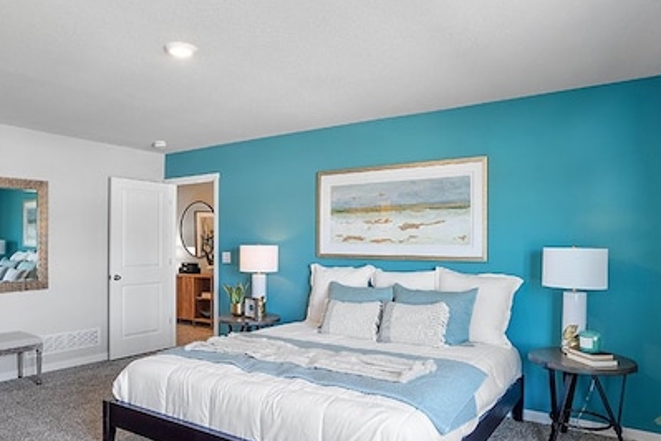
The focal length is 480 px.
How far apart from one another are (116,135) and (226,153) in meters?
1.16

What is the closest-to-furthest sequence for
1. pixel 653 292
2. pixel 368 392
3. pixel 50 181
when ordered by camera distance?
pixel 368 392 → pixel 653 292 → pixel 50 181

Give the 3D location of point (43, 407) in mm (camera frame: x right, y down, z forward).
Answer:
(-2272, 1474, 3598)

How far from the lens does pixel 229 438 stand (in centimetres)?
233

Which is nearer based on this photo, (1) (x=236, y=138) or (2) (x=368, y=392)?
(2) (x=368, y=392)

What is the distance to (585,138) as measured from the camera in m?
3.59

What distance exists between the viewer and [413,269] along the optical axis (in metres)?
4.20

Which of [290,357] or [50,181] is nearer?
[290,357]

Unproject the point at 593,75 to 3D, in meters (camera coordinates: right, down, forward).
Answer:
(1.71, -0.94, 3.35)

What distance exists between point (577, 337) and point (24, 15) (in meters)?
3.68

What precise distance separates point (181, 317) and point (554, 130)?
617cm

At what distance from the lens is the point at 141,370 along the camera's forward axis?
274 cm

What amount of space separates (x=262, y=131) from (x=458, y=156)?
1952 millimetres

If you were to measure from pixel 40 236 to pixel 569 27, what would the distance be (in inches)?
186

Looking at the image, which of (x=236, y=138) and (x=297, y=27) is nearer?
(x=297, y=27)

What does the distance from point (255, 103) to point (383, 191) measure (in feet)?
4.48

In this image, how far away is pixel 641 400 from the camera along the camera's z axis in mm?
3322

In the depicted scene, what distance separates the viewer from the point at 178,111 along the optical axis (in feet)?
13.4

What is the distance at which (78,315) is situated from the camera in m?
4.95

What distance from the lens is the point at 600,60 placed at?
3082 mm

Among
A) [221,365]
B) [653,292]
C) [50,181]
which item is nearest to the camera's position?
[221,365]

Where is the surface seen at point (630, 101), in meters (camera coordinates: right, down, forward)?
(2.01, -0.79, 3.47)

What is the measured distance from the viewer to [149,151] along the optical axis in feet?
18.9
